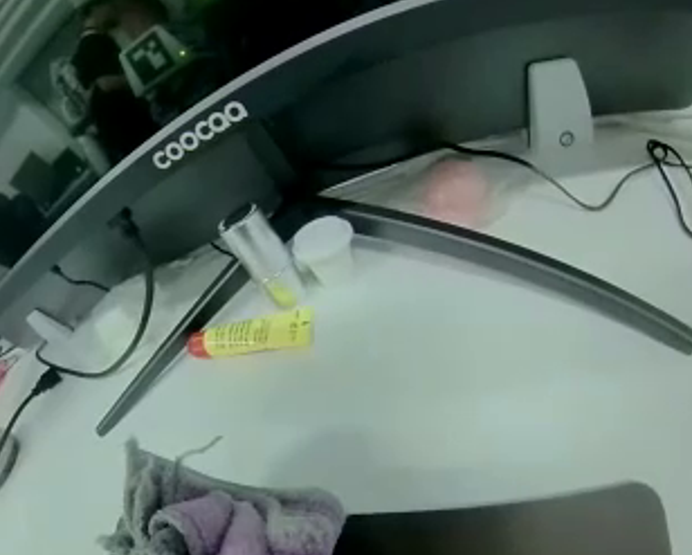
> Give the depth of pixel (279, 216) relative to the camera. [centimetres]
Around 22.5 cm.
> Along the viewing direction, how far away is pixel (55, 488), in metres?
Approximately 0.157 m.
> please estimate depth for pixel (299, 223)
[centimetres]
Roughly 22.5 cm from the viewpoint.
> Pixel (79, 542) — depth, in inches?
It's about 4.6 in away.
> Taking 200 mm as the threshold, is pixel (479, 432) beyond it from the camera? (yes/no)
no
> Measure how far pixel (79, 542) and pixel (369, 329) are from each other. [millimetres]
~216 mm
